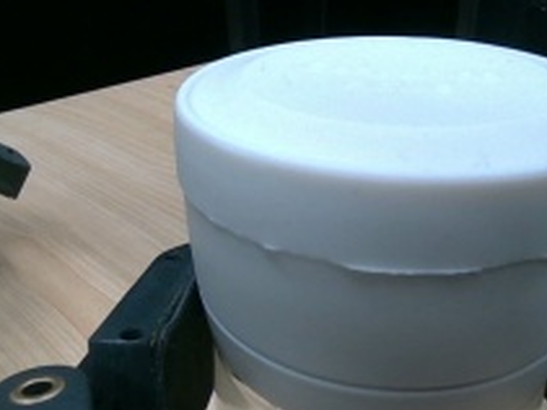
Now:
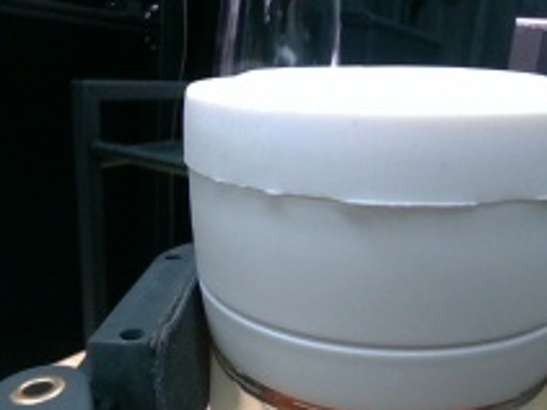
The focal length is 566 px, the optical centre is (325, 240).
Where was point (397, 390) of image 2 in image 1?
moved
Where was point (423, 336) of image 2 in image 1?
moved
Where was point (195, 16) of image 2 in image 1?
out of view
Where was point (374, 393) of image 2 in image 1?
moved
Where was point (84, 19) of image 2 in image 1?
out of view
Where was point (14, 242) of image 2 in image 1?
[166, 20]
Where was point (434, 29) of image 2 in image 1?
out of view
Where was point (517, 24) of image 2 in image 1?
out of view
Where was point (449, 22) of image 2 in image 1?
out of view
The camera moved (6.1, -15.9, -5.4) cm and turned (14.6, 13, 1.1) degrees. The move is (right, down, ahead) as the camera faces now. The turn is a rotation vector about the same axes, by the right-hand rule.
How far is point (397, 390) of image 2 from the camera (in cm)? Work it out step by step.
In image 1: it moved, so can't triangulate
Depth: about 6.7 cm
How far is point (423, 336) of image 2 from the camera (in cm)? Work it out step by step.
In image 1: it moved, so can't triangulate
Depth: about 6.4 cm
